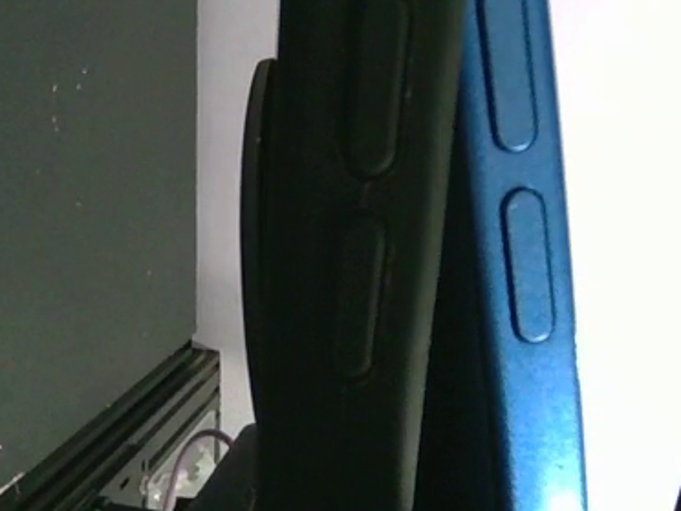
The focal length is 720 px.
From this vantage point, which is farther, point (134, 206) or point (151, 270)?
point (151, 270)

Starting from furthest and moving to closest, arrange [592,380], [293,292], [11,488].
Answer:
[592,380]
[11,488]
[293,292]

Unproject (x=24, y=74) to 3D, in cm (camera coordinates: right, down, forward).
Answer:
(-19.6, -11.2, 43.1)

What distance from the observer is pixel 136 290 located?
2.024 feet

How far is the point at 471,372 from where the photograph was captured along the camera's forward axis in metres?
0.06

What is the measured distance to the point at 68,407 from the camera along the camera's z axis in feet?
1.71

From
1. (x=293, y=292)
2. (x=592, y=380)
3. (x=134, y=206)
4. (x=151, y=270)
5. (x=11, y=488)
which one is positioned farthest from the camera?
(x=592, y=380)

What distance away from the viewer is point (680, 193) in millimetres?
693

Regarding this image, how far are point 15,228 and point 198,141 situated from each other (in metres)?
0.32

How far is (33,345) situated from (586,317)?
0.52 metres

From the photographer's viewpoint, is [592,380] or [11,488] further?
[592,380]

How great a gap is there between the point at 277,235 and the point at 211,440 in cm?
80.8

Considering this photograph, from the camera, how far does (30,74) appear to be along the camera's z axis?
435mm

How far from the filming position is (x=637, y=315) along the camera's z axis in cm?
72.5

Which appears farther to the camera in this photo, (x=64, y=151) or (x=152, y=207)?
(x=152, y=207)

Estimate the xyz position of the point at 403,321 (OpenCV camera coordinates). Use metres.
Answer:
(0.004, 0.005, 0.051)

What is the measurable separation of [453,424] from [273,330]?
0.077 feet

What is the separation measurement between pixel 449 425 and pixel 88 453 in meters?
0.55

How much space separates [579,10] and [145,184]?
43.1 centimetres

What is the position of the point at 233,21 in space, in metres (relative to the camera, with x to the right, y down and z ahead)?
(-0.109, -0.237, 0.711)

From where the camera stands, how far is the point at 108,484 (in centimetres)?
7.2

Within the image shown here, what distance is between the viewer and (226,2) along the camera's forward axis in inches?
27.84

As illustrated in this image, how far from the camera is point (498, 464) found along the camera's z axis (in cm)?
6.2
